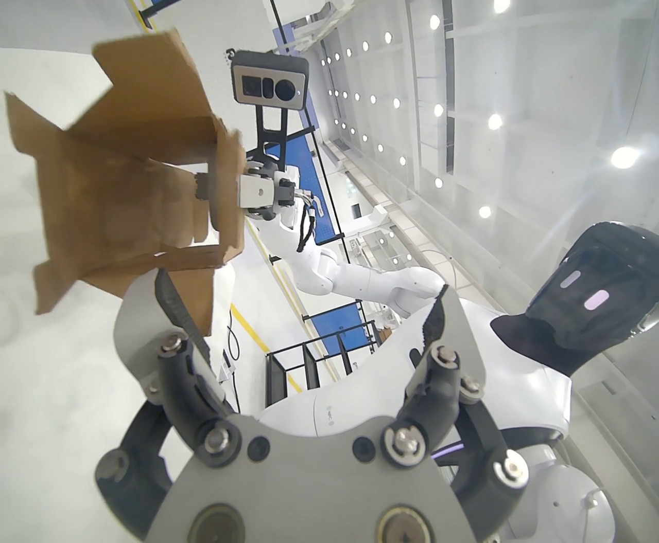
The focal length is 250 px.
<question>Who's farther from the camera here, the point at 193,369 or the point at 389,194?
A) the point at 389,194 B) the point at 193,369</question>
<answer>A</answer>
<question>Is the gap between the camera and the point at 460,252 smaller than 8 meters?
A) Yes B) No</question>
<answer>A</answer>
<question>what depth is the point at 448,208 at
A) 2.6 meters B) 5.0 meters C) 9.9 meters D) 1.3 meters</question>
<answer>B</answer>
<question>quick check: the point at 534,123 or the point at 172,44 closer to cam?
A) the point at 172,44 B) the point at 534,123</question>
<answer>A</answer>
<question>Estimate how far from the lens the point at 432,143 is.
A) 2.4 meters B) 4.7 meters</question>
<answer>B</answer>
